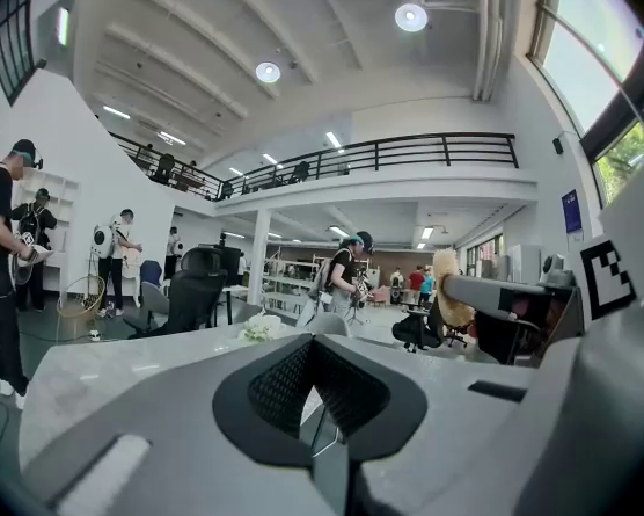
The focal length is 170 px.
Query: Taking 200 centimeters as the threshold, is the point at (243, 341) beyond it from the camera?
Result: No.
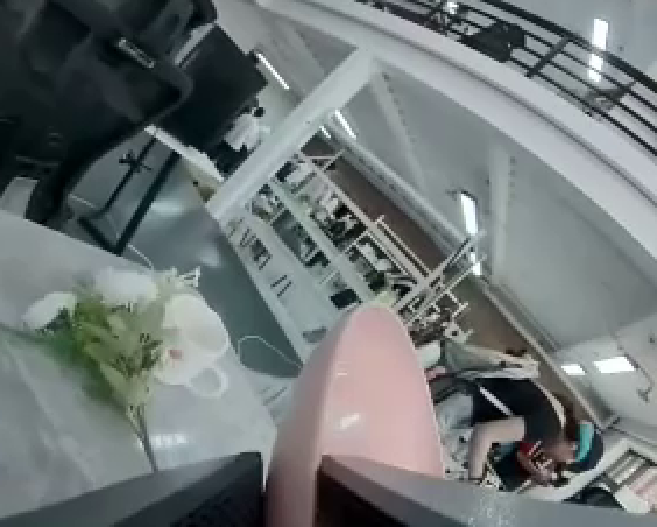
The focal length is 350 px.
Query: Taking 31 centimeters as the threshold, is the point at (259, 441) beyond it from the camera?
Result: Yes.
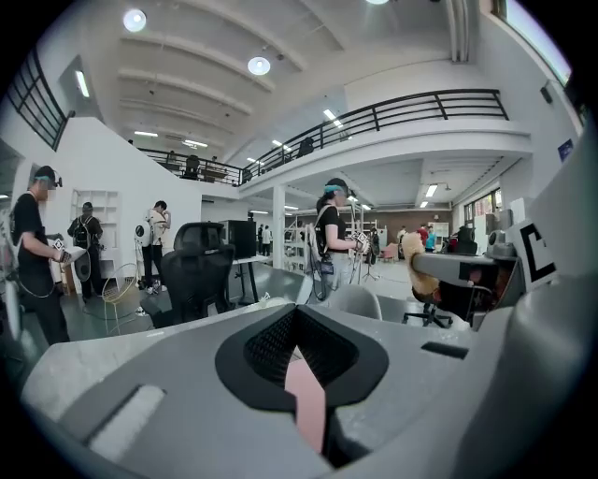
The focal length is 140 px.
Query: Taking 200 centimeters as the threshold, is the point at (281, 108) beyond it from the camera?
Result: Yes.
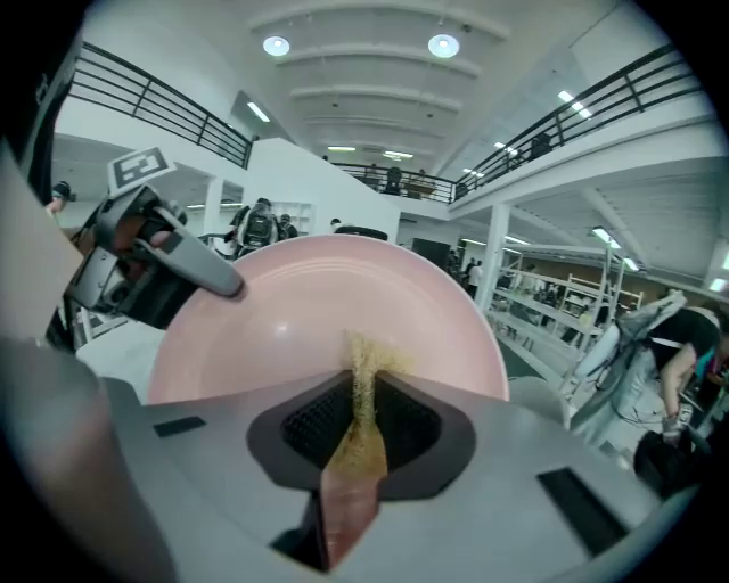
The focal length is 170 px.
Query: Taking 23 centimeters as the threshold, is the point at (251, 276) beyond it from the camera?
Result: No.
